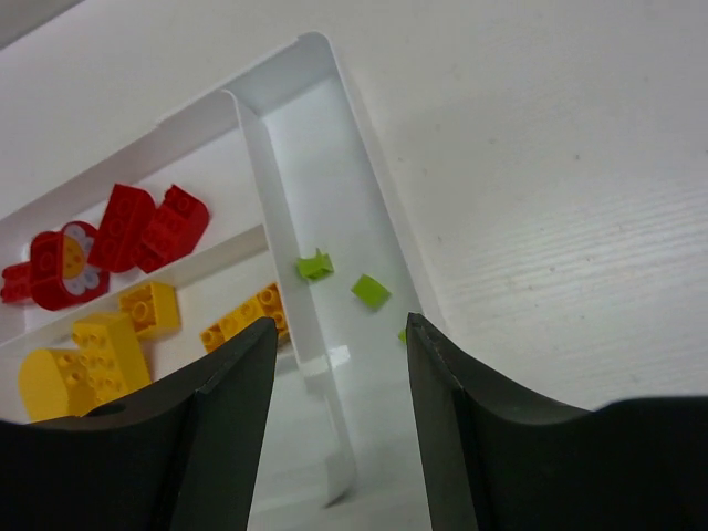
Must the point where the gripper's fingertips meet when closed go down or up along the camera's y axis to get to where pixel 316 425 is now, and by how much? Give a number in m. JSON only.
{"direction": "down", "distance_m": 0.073}

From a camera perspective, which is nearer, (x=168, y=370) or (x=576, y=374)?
(x=576, y=374)

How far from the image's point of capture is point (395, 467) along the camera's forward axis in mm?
239

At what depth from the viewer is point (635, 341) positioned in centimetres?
21.2

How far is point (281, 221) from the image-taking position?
10.86 inches

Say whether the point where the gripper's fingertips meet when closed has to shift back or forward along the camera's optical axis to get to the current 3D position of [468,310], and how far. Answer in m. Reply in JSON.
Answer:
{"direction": "forward", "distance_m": 0.093}

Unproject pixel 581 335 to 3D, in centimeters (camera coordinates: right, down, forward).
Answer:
(11.4, 3.4, 22.1)

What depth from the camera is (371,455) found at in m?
0.244

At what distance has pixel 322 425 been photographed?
256 millimetres

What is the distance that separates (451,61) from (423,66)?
0.061ft

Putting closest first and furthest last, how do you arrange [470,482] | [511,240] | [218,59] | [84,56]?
[470,482]
[511,240]
[218,59]
[84,56]

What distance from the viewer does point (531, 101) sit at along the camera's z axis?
0.254 meters

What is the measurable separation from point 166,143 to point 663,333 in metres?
0.330

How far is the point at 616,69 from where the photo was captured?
24.1 centimetres

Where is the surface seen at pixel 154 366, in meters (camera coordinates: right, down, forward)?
(-0.142, 0.069, 0.305)

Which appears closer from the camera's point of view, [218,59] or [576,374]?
[576,374]

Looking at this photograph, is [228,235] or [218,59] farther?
[218,59]

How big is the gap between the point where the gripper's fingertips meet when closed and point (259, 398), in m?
0.040

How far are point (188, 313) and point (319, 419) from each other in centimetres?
12.1

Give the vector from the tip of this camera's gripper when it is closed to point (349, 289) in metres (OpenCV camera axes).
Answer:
(0.001, -0.007, 0.118)

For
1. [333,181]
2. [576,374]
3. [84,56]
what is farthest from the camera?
[84,56]

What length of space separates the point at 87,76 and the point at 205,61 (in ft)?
0.454

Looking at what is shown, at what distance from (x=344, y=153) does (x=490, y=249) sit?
0.114 meters

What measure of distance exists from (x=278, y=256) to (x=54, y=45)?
1.258 feet

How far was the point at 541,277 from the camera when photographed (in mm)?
233

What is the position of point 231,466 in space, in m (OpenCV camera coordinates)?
(-0.027, 0.043, 0.094)

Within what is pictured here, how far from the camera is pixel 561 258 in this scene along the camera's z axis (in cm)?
23.1
